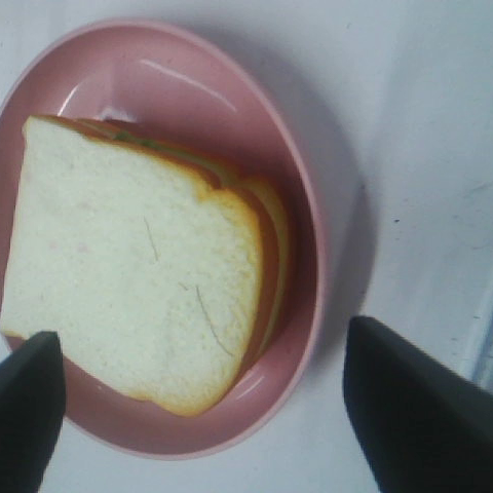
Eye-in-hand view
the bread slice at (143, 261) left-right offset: 2 cm left
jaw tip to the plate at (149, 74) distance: 17 cm
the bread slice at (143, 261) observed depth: 21 cm
